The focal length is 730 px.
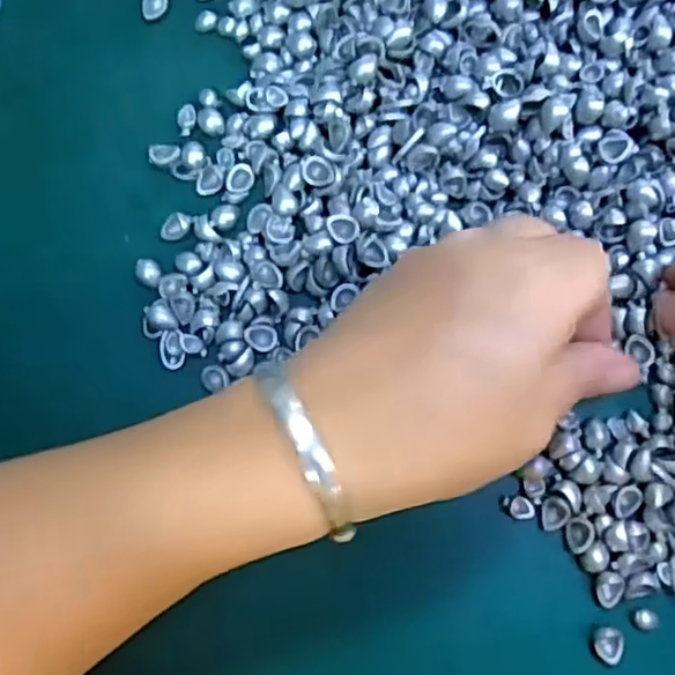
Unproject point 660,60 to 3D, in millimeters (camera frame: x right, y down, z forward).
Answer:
(118, -101, 278)

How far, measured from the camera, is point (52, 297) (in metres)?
0.286

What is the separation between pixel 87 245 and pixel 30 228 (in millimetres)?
25

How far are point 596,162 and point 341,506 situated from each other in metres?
0.171

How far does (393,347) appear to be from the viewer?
0.625 feet

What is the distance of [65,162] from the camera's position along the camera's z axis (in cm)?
29.2

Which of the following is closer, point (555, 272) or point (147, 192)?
point (555, 272)

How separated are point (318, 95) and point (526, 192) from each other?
0.288 feet

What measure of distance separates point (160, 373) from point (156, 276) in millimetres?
38

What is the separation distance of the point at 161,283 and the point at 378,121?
104mm

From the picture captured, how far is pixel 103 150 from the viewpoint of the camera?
292 mm

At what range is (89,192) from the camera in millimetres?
290

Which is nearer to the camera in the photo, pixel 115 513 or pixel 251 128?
pixel 115 513

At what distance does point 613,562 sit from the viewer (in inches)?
10.19

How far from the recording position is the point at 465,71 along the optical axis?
0.285m

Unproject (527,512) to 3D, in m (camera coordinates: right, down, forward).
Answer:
(0.069, 0.064, 0.264)

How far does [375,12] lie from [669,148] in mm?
123

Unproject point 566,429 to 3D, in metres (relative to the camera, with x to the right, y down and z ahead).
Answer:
(0.084, 0.034, 0.268)

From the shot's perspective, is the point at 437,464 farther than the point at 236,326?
No

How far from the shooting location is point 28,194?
292 mm

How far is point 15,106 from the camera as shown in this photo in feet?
0.977
